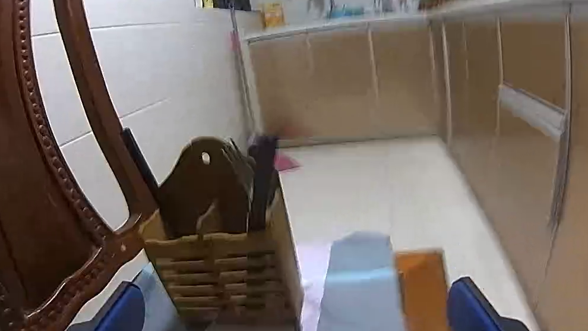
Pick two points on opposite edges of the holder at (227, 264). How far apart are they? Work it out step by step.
Actual size: about 20.5 cm
Edge pixels: (201, 136), (231, 323)
Size in the image = sqrt((231 - 201)^2 + (323 - 136)^2) = 189 px
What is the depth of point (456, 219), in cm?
130.3
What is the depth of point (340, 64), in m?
2.169
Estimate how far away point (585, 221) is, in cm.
52.0
